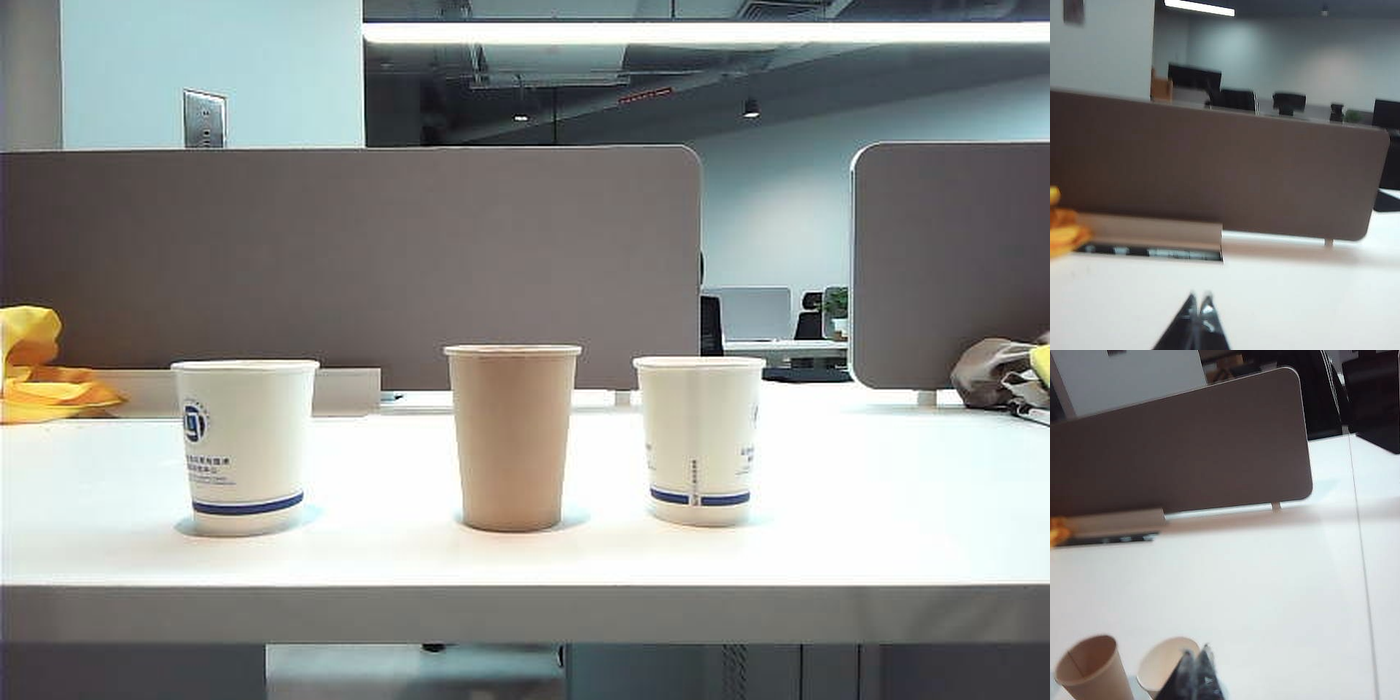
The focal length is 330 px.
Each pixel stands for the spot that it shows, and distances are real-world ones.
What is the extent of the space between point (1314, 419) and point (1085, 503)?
2213 millimetres

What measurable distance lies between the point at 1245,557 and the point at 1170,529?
1.022ft

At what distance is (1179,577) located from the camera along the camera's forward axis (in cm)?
69.6

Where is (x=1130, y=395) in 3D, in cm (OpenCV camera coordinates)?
(-68.0, -93.3, 240.5)

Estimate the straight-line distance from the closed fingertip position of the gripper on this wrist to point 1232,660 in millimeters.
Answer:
401

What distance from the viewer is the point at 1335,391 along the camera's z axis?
2651 mm

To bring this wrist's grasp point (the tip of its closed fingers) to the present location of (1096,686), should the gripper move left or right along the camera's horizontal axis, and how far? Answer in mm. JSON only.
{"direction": "left", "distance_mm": 138}

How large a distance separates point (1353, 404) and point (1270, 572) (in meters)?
2.53

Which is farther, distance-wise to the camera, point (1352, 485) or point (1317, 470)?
point (1317, 470)

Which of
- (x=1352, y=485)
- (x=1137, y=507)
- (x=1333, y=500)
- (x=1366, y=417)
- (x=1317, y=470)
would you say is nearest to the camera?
(x=1333, y=500)

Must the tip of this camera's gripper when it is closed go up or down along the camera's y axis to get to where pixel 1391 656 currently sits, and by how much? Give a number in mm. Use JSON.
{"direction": "down", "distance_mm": 127}

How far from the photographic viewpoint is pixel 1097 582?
757 mm

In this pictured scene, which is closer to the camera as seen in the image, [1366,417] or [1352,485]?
[1352,485]

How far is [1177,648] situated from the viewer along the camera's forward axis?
406mm

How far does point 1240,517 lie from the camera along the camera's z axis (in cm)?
90.3

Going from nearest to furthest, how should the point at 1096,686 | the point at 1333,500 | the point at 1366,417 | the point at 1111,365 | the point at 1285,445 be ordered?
the point at 1096,686, the point at 1285,445, the point at 1333,500, the point at 1111,365, the point at 1366,417

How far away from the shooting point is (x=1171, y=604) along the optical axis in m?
0.62

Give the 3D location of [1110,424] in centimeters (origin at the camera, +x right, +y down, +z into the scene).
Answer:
(-30.7, -26.8, 89.3)

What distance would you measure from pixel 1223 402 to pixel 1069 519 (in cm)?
63.5

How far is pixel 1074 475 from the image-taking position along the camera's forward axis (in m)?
1.00

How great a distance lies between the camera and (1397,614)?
471 mm

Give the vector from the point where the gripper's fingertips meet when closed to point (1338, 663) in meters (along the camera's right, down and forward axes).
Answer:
(0.152, 0.139, 0.326)

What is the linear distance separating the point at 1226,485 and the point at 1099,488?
15.60 inches

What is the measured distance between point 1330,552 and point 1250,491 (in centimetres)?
30.6

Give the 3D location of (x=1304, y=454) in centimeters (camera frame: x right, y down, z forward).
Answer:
(19.3, -17.0, 80.0)

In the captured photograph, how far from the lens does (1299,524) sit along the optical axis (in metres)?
0.79

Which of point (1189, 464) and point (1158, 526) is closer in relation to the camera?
point (1189, 464)
